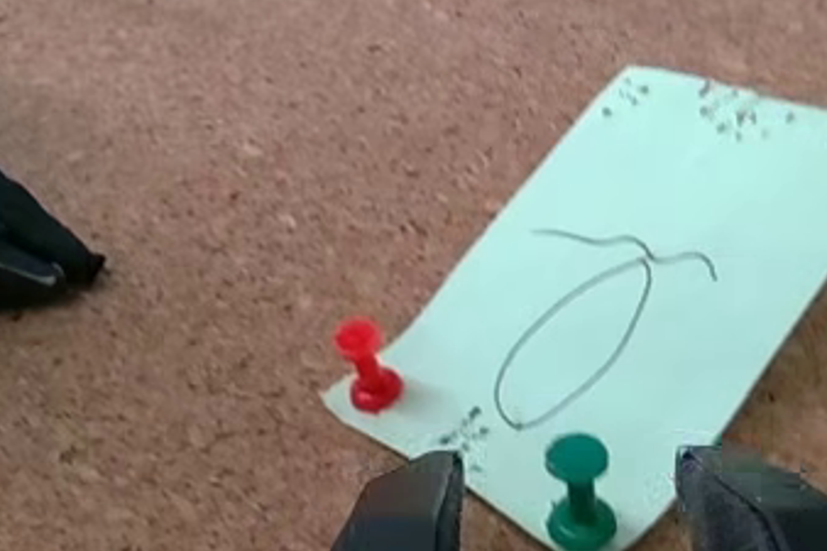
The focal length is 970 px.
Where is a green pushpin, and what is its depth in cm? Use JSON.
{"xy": [576, 491], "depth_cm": 10.8}
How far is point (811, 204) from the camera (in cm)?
12.6
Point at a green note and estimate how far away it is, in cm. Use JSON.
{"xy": [647, 312], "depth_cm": 12.9}
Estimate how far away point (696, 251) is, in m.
0.130
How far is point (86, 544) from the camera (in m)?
0.122
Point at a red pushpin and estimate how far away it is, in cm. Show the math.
Pixel: (363, 361)
Endpoints: (345, 321), (385, 410)
Apparent size = √((385 - 345)² + (410 - 321)²) = 98 px
Real size ≈ 1.4 cm
Depth = focal length · real size / apparent size = 970 · 1.4 / 98 = 13.9 cm
